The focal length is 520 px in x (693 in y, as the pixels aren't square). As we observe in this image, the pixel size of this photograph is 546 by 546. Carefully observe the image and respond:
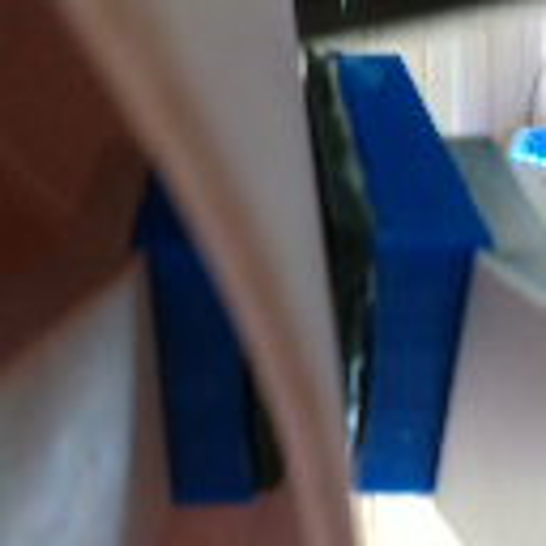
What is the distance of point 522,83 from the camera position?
68.5 centimetres

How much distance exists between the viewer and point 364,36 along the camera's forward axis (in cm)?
64.9

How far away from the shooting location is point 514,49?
675 mm

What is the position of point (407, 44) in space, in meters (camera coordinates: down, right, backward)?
(-0.211, 0.166, -0.658)

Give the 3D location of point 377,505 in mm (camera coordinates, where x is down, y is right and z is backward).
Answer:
(258, 153, -780)

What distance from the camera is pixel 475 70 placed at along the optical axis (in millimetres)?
674

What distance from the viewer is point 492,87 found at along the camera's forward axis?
681mm

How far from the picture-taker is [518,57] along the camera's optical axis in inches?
26.67

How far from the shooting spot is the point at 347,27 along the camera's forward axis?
0.644m

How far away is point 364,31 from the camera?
2.125 feet

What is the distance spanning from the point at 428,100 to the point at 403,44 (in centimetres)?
6.3

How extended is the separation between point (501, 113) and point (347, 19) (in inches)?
8.81

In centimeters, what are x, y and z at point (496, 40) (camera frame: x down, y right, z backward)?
(-21.8, 28.1, -67.0)

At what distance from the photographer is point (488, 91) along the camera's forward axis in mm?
682
